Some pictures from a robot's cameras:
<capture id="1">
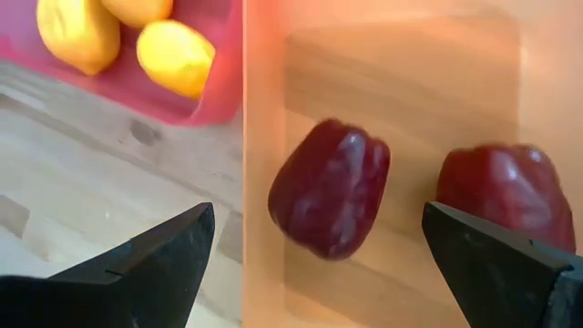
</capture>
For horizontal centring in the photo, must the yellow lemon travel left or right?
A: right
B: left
A
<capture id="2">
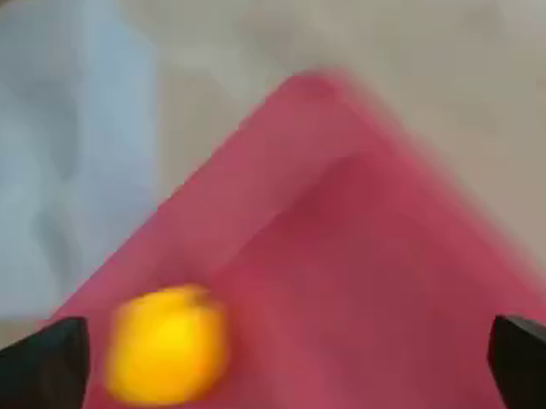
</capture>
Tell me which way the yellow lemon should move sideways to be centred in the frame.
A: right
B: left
A
